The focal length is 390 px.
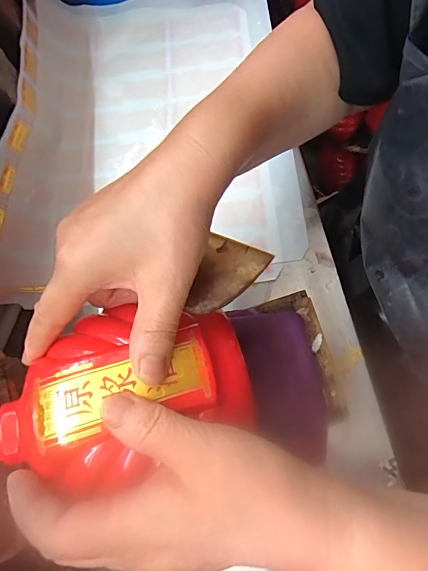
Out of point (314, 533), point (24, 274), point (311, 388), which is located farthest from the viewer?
point (24, 274)

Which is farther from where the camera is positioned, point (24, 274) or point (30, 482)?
point (24, 274)

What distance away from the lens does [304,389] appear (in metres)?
0.316

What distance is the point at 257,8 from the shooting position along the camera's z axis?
496 millimetres

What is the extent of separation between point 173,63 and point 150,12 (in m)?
0.100

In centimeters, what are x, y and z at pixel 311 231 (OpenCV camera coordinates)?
(10.4, -5.7, 39.3)

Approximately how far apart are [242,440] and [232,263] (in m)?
0.101

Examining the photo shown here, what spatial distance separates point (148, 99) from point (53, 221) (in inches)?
7.43

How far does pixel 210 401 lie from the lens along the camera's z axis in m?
0.229

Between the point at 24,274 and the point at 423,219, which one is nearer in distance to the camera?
the point at 423,219

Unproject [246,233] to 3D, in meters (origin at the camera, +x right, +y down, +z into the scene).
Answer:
(0.037, -0.055, 0.401)

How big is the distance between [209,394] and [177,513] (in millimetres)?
59

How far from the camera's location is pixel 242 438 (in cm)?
20.0

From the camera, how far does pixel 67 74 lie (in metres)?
0.490

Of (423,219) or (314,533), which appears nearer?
(314,533)

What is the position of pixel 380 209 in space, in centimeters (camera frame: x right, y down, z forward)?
(12.2, -5.6, 26.6)

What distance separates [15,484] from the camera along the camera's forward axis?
21.7cm

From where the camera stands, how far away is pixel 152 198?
21.0 centimetres

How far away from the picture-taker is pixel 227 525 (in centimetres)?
18.5

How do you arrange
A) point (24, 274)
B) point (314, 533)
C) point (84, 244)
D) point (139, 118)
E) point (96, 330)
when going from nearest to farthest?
point (314, 533), point (84, 244), point (96, 330), point (24, 274), point (139, 118)

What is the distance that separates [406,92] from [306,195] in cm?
19.9

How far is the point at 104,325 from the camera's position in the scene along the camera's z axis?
0.842 feet

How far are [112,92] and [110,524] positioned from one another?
0.471 meters
